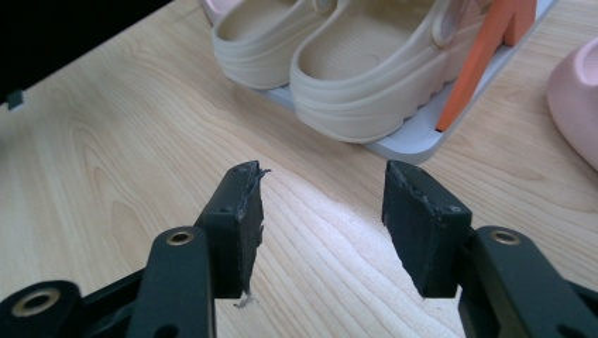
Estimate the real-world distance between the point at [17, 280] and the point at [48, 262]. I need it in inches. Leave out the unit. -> 1.0
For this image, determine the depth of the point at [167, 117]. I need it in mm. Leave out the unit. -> 318
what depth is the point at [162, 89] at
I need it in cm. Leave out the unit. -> 35.1
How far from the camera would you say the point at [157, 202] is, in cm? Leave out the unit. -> 25.4
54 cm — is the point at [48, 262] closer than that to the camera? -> yes
